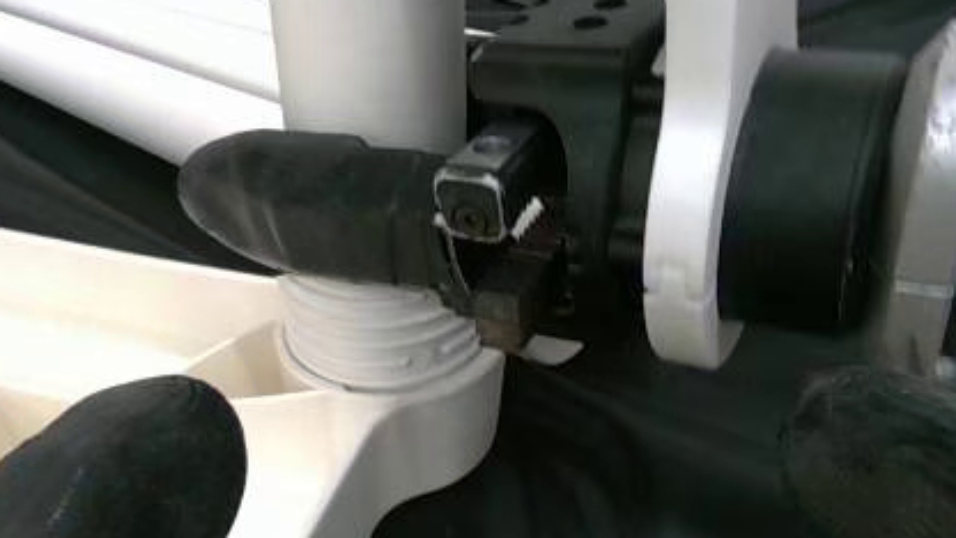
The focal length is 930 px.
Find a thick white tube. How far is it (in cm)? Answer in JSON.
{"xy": [168, 113], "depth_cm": 28.3}
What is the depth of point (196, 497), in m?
0.09
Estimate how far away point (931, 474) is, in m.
0.07
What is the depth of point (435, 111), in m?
0.17
